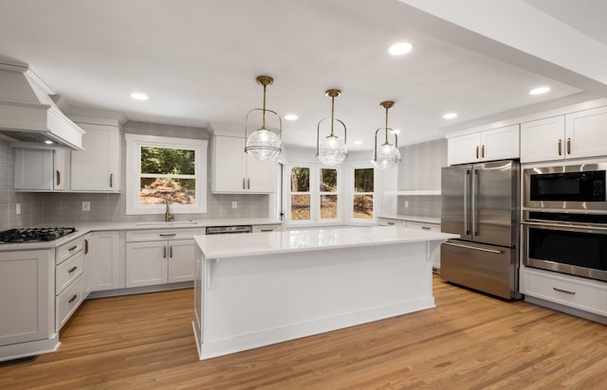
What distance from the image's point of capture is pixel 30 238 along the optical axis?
2420 millimetres

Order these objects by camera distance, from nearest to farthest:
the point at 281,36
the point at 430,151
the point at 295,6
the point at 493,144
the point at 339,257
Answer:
the point at 295,6 → the point at 281,36 → the point at 339,257 → the point at 493,144 → the point at 430,151

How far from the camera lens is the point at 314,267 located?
8.83ft

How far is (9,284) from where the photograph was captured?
7.32 ft

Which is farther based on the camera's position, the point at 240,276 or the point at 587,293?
the point at 587,293

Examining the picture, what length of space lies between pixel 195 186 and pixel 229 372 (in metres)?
3.04

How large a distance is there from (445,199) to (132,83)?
413cm

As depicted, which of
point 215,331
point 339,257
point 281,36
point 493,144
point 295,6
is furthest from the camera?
point 493,144

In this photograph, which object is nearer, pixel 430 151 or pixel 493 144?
pixel 493 144

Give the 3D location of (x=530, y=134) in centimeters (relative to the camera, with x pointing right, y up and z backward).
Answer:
(266, 70, -341)

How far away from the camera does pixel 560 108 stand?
10.3 ft

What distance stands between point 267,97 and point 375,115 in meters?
1.47

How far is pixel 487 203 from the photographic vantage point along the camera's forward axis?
3.70 metres

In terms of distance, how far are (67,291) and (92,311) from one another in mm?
597

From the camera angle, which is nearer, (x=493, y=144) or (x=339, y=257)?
(x=339, y=257)

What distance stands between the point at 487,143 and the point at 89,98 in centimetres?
485

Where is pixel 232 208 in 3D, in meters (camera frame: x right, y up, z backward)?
(-1.15, -0.22, -4.73)

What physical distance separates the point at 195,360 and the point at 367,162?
519cm

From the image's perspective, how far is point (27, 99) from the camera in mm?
2367

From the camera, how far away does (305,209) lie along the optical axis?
6426 mm

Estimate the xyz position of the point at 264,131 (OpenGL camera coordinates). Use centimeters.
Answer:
(-34, 56, -254)

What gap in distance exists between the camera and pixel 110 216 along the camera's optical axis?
4.02 meters

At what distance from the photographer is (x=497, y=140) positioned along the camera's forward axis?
3.73 m
